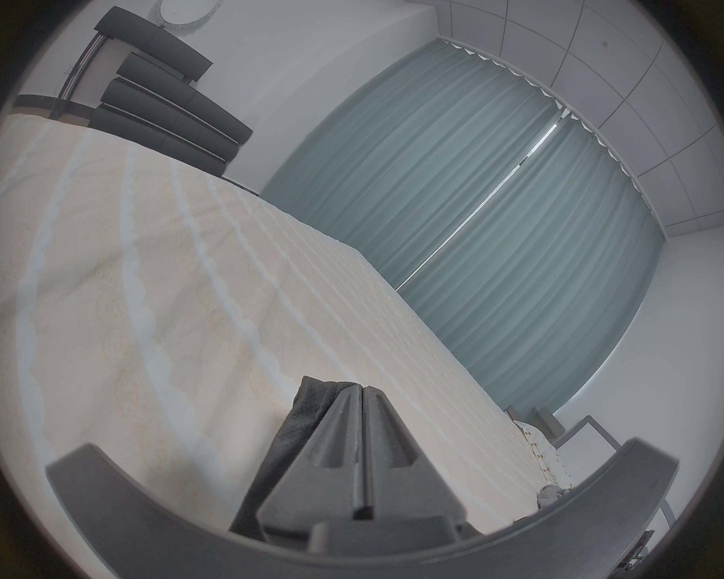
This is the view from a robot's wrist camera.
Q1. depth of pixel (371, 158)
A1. Roughly 5.0 feet.

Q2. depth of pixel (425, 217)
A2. Roughly 4.6 feet.

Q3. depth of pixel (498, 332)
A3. Roughly 4.0 feet.

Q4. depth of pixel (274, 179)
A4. Roughly 6.2 feet.

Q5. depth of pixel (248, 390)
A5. Roughly 0.4 feet.

